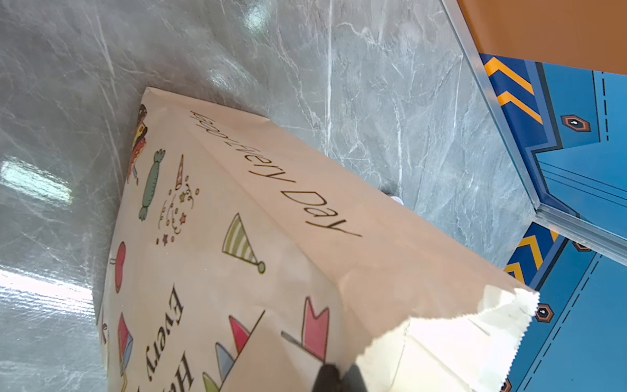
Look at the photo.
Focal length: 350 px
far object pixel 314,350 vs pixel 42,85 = Pixel 42,85
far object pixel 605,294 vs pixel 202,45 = Pixel 605,294
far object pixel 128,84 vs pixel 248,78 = Pixel 248,78
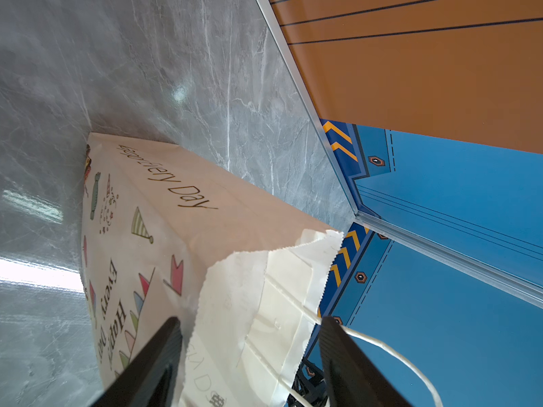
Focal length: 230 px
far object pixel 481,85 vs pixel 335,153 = Pixel 335,153
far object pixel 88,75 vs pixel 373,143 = Pixel 373,143
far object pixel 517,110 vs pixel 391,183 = Pixel 391,183
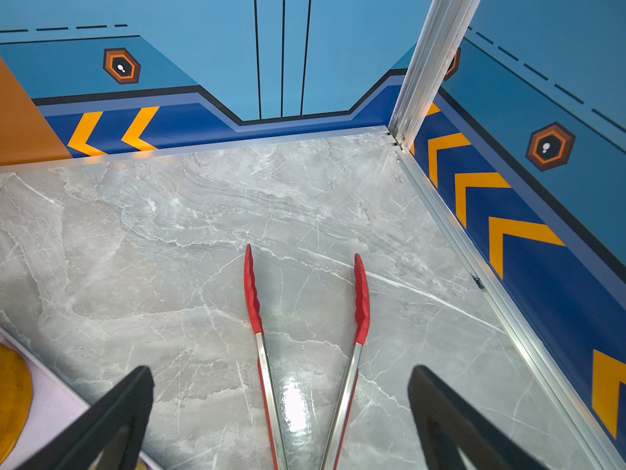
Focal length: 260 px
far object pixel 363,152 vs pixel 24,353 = Pixel 363,152
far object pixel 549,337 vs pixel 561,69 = Pixel 549,337
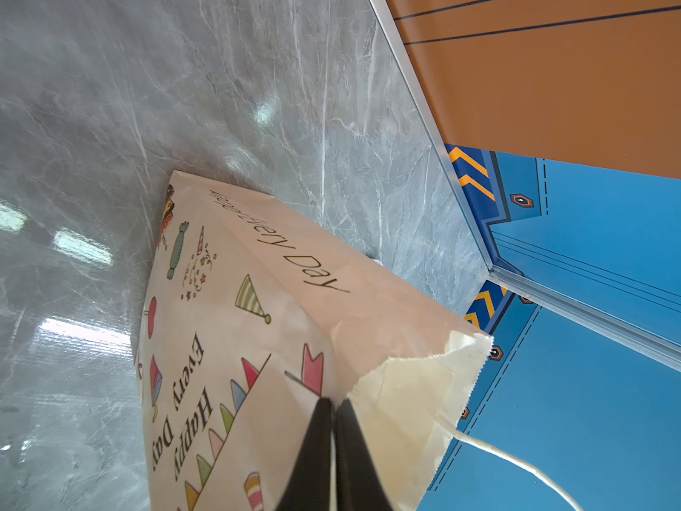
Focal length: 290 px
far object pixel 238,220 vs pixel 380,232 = Pixel 380,232
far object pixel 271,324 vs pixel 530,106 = Pixel 530,106
